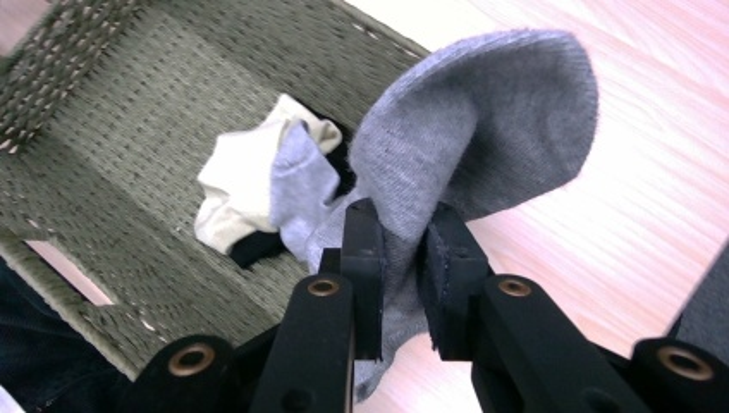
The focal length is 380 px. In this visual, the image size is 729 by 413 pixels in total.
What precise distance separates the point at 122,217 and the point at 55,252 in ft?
0.196

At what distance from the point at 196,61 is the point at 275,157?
17.8 centimetres

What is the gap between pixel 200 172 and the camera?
0.351 meters

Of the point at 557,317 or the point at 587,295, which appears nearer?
the point at 557,317

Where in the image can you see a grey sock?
[468,147]

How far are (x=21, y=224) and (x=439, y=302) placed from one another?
330 mm

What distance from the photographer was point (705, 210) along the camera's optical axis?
0.305 metres

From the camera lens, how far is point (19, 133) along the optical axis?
1.181ft

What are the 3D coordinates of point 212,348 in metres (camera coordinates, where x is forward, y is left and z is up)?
(0.060, 0.024, -0.023)

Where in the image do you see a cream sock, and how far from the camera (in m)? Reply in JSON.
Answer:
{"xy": [232, 184], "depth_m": 0.312}

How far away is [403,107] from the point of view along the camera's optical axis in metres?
0.084

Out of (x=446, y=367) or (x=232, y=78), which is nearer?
(x=446, y=367)

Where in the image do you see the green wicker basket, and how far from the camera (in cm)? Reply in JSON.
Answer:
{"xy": [104, 129], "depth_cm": 36.8}

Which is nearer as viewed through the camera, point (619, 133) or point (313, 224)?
point (313, 224)

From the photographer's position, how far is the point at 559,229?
1.034ft

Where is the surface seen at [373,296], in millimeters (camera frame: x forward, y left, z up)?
(79, -2, -19)

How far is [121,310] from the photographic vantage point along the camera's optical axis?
0.260 metres

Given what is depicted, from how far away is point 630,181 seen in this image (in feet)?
1.030

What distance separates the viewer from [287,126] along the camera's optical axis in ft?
1.003

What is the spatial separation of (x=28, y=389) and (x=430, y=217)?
44.8 cm
